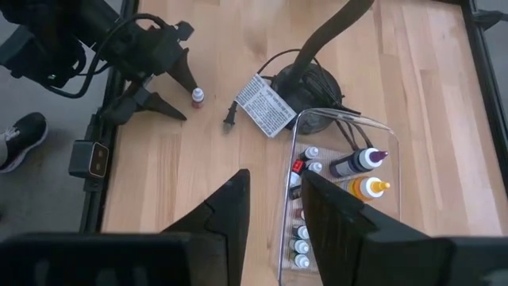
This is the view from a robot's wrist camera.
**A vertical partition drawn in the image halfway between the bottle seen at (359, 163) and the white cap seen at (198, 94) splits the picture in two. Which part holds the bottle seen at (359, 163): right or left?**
right

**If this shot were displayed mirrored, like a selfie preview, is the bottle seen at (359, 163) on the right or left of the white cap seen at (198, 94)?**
left

